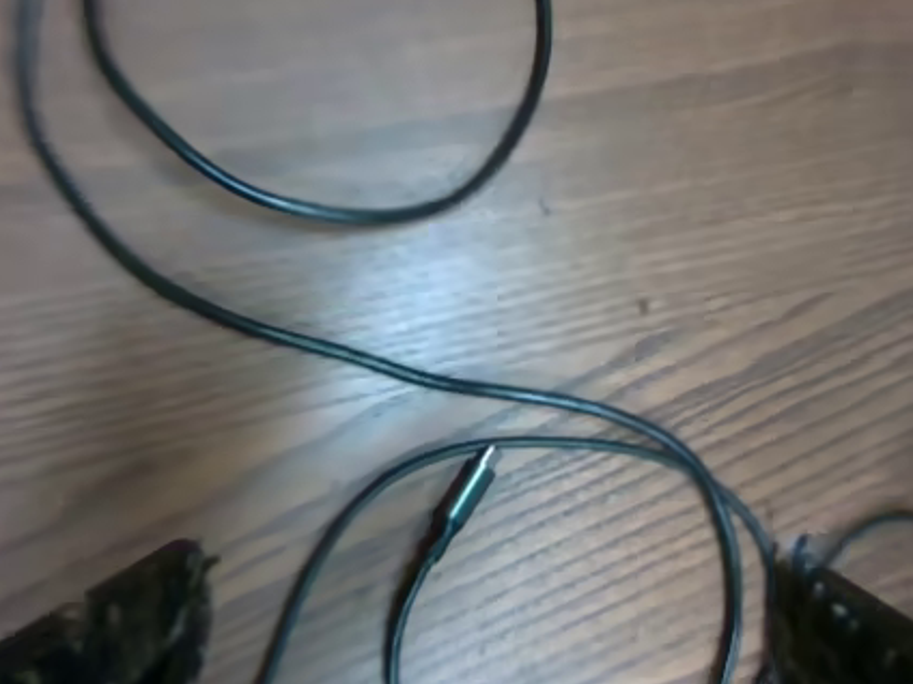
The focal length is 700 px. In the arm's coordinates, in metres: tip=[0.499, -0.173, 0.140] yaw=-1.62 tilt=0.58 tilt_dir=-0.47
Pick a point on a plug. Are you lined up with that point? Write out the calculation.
Plug: pixel (466, 487)
Where the gripper would land: (383, 464)
Gap right in the picture ≈ 0.027 m
Gap up in the picture ≈ -0.008 m
Picture right, in the arm's axes = (cos(yaw), sin(yaw)) = (cos(-1.62), sin(-1.62)) = (-0.049, -0.999)
Picture up, in the arm's axes = (-sin(yaw), cos(yaw)) = (0.999, -0.049)
Move = gap right × picture right + gap up × picture up = 0.027 × (-0.049, -0.999) + (-0.008) × (0.999, -0.049) = (-0.009, -0.027) m
New position = tip + move = (0.499, -0.173) + (-0.009, -0.027) = (0.490, -0.200) m
Distance to move = √((-0.009)² + (-0.027)²) = 0.028 m
Lined up (within 0.02 m)? 0.028 ≥ 0.02, so no
